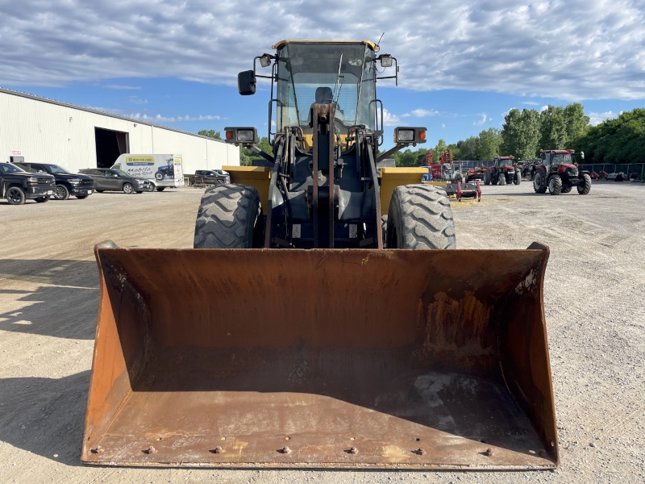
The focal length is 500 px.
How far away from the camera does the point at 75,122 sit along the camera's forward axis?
3531cm

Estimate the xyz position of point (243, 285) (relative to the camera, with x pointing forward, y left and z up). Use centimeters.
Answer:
(321, 50, -28)

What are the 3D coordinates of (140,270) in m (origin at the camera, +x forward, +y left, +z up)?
(3.07, 1.11, -0.18)

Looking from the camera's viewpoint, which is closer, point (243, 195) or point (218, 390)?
point (218, 390)

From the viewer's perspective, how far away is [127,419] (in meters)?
2.86

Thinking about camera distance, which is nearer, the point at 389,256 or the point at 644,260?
the point at 389,256

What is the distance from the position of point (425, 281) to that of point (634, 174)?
162ft

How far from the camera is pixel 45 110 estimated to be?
32.2 m

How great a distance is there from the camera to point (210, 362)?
10.8ft

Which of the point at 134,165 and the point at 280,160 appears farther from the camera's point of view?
the point at 134,165

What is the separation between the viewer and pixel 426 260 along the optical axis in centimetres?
293

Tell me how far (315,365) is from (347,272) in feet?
2.21

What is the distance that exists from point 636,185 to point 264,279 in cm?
4173

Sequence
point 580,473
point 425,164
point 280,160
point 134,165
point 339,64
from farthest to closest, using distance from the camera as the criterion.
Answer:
point 425,164, point 134,165, point 339,64, point 280,160, point 580,473

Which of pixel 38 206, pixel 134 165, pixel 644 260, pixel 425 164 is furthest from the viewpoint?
pixel 425 164

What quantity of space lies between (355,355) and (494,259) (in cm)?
108

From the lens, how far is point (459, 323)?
3.26 meters

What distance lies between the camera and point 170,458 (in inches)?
103

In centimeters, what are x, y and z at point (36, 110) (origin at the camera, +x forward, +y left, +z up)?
(3138, 1792, 821)

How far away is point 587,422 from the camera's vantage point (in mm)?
3068

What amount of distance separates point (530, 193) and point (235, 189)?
26.1 m

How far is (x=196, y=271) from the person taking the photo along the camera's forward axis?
3.11 metres

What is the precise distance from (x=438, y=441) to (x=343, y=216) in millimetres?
2274
